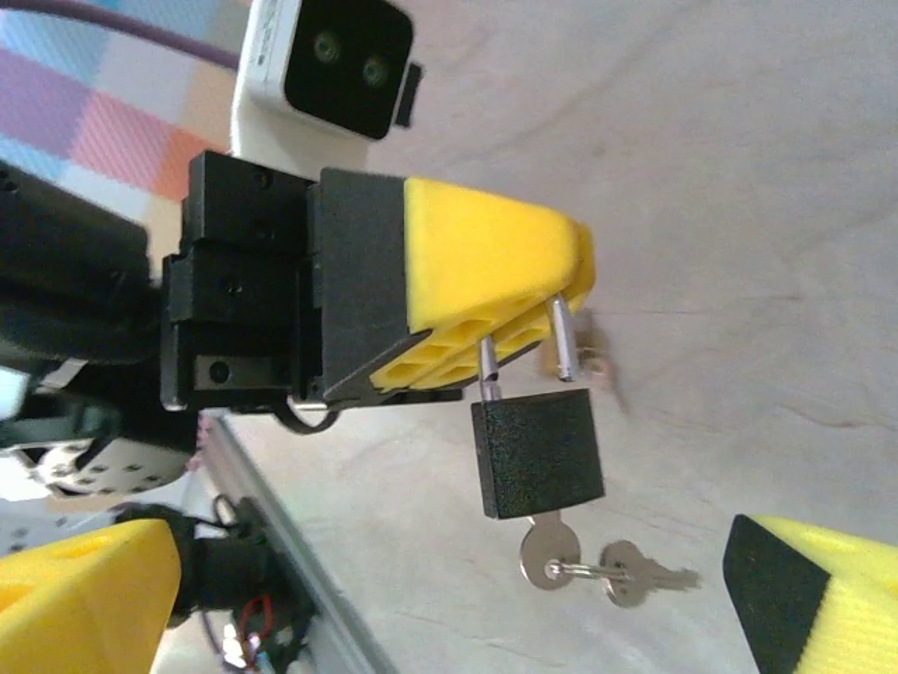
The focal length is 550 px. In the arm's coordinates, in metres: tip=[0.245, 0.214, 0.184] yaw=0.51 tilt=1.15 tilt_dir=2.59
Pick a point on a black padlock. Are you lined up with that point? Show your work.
Black padlock: pixel (538, 445)
Where the gripper would land if lowered straight down: (809, 577)
Gap right in the picture: about -0.009 m
Gap up in the picture: about 0.025 m
Picture right, in the arm's axes = (cos(yaw), sin(yaw)) = (cos(0.51), sin(0.51)) = (0.873, 0.488)
Picture up, in the arm's axes = (-sin(yaw), cos(yaw)) = (-0.488, 0.873)
Move = gap right * picture right + gap up * picture up = -0.009 * (0.873, 0.488) + 0.025 * (-0.488, 0.873) = (-0.020, 0.017) m
Target = tip + move = (0.245, 0.214) + (-0.020, 0.017) = (0.225, 0.231) m
Length of the move = sqrt((-0.020)^2 + 0.017^2) = 0.026 m
Lined up (within 0.02 m)? 0.026 >= 0.02, so no
